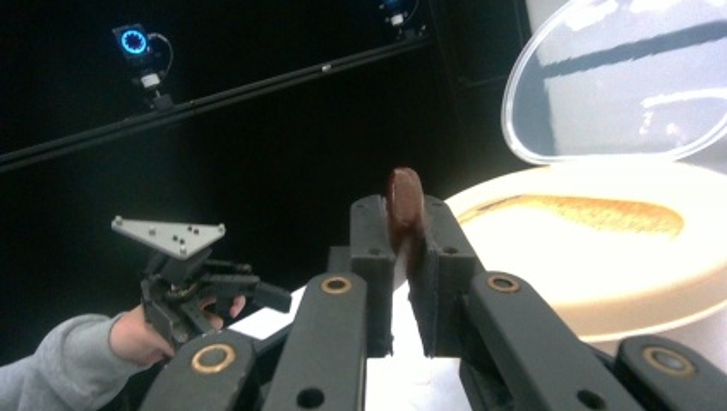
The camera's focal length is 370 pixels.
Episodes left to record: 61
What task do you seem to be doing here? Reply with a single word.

Grasping

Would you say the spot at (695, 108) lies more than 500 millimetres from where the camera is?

no

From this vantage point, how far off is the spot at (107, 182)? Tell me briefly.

About 1007 millimetres.

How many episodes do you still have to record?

I still have 61 episodes to record.

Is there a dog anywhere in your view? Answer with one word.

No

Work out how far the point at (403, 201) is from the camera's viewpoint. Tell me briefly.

That's 90 millimetres.

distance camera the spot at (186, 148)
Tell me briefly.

It's 1092 millimetres away.

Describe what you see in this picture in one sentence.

Dark gripper jaws hold a reddish-brown item near a pale open container with a clear lid, while a person's hand on the left holds another dark device against a black background.

